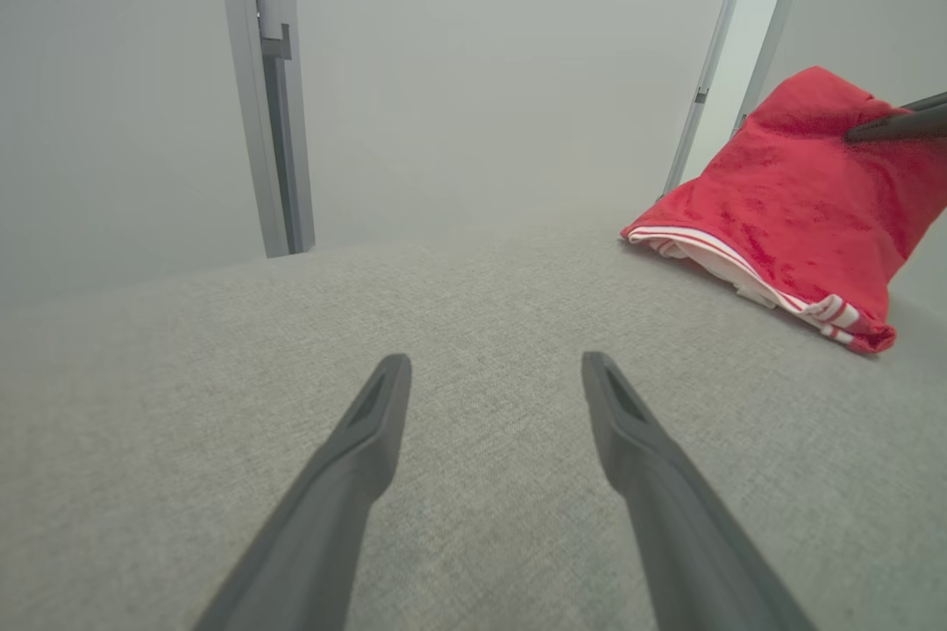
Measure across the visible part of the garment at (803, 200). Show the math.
True size: about 17.1 cm
Edge pixels: (751, 298), (864, 90)
Size in pixels = sqrt((864 - 751)^2 + (298 - 90)^2) = 237 px
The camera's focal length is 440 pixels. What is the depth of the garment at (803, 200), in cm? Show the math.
Depth = focal length * true size / size in pixels = 440 * 17.1 / 237 = 31.7 cm
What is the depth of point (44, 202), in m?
0.38
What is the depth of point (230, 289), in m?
0.25
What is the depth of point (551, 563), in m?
0.13
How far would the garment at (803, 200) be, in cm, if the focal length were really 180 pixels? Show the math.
Depth = focal length * true size / size in pixels = 180 * 17.1 / 237 = 13.0 cm
